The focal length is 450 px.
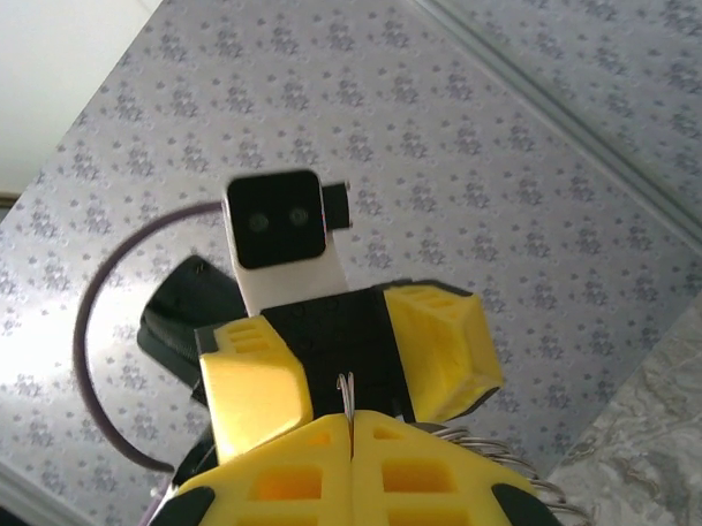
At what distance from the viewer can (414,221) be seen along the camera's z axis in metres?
0.732

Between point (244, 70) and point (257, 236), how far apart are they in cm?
59.4

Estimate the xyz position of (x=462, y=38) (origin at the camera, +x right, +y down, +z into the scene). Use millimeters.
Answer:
(173, -349, 697)

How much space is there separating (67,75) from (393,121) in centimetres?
205.1

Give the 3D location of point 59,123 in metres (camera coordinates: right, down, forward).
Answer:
(-1.441, -0.689, 2.188)

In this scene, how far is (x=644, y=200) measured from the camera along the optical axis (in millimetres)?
736

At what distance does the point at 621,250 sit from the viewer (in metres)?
0.746

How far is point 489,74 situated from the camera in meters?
0.714

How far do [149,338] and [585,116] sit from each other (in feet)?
2.295

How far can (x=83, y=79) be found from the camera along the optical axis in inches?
85.25

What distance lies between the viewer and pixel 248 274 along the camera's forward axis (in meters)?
0.204

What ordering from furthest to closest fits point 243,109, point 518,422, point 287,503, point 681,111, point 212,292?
point 518,422 → point 243,109 → point 681,111 → point 212,292 → point 287,503

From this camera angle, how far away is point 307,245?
0.210m

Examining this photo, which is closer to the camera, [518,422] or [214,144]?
[214,144]

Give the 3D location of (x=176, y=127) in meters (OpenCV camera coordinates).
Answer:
(-0.275, -0.215, 0.706)

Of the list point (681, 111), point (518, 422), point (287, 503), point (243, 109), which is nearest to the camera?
point (287, 503)

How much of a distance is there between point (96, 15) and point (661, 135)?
2334 millimetres

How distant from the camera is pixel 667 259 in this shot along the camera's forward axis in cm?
75.0

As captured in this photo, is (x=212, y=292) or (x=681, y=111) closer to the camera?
(x=212, y=292)

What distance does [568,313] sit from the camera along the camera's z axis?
0.752 meters

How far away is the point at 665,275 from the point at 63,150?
1003mm

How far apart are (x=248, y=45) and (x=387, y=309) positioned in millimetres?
652
